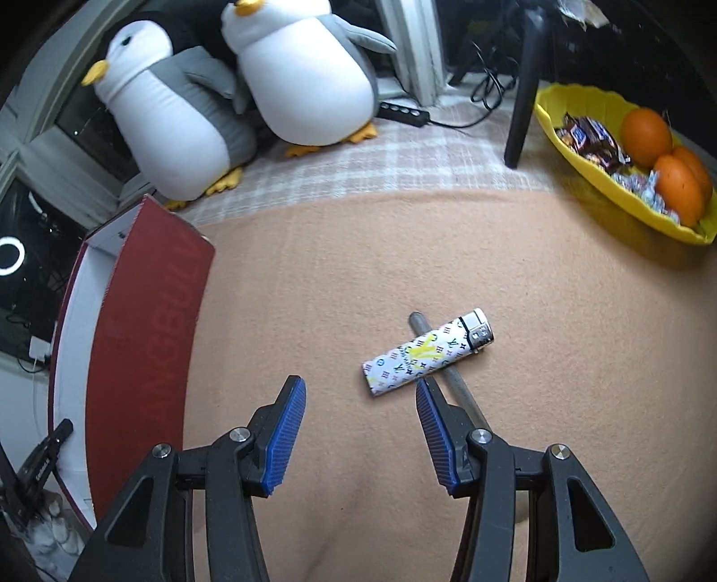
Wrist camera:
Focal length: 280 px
Q1. What depth would a depth sensor at the camera report for the spot at 269,165?
A1. 28.6 cm

Q2. What depth would a depth sensor at the camera report for the spot at 261,158?
A2. 29.8 cm

Q3. What depth would a depth sensor at the camera report for the spot at 423,247?
A3. 19.7 cm

Q4. What depth would a depth sensor at the camera report for the spot at 500,423?
A4. 14.6 cm

Q5. What depth would a depth sensor at the camera report for the spot at 283,429?
A5. 8.2 cm

Q6. What depth would a depth sensor at the camera report for the spot at 520,250?
A6. 17.6 cm

Q7. quick q: the spot at 185,413 under 9 cm from the cam?
A7. no

